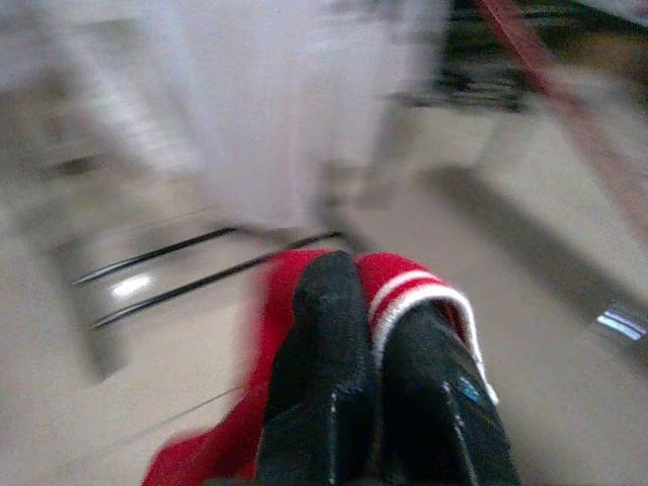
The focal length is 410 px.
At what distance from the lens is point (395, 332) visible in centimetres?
6.7

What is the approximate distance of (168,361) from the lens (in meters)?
0.861

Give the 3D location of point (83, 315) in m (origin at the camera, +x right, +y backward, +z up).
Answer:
(-0.544, -0.909, -0.160)

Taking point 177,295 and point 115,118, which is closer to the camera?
point 115,118

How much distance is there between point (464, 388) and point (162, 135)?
1.866 feet

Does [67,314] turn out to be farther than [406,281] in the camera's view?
Yes

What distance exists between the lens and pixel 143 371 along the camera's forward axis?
84.9cm

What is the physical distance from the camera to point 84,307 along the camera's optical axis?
921 mm

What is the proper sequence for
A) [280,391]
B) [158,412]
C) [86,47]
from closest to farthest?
[280,391], [86,47], [158,412]

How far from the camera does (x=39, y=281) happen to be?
95.1cm

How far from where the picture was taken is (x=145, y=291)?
0.962 m

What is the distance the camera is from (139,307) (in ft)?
2.939

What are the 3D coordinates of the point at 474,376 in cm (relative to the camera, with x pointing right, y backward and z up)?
(2.2, -6.3, -2.0)

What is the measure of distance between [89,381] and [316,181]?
62.1cm

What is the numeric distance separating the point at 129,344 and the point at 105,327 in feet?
0.231

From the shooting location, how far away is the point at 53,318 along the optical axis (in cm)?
89.8

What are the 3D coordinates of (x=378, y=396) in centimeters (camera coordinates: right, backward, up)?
(0.8, -6.4, -2.4)

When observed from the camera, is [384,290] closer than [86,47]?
Yes

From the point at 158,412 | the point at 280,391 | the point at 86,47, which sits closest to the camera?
the point at 280,391

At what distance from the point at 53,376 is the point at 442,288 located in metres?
0.995

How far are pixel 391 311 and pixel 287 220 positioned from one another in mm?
895

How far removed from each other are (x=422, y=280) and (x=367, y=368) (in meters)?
0.021

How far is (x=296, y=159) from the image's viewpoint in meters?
0.848
